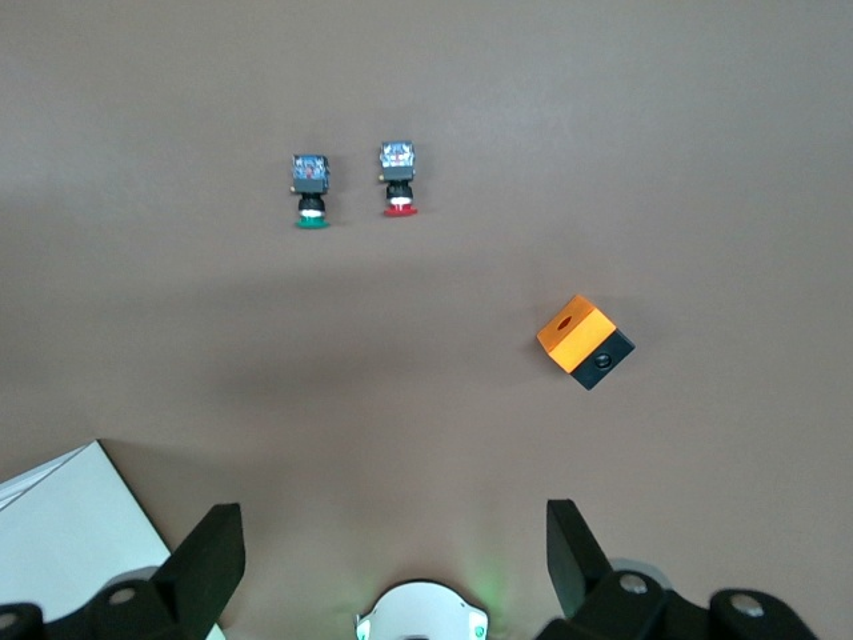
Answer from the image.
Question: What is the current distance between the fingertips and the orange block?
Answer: Approximately 43.5 cm.

